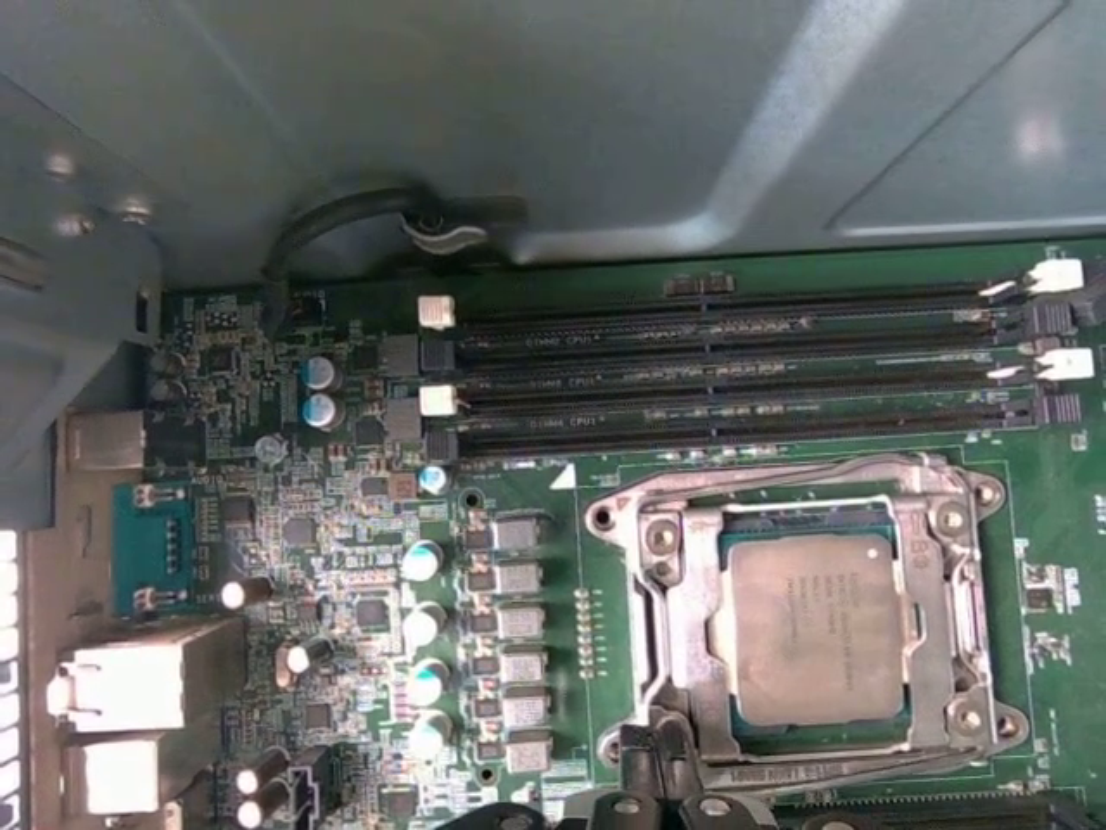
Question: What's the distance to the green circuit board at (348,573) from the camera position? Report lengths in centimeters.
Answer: Around 16.8 cm

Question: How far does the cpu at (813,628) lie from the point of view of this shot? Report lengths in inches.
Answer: Around 6.2 in

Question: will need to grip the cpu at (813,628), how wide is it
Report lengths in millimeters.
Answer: Around 45 mm

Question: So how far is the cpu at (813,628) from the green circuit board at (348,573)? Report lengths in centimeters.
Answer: Around 11.2 cm

